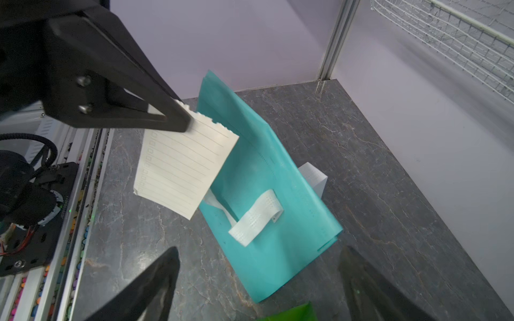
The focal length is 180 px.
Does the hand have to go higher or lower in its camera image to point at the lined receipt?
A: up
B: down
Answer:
A
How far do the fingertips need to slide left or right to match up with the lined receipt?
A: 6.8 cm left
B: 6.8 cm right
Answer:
A
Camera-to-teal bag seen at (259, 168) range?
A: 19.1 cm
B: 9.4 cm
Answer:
A
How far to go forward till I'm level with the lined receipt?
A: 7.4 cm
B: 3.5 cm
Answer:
A
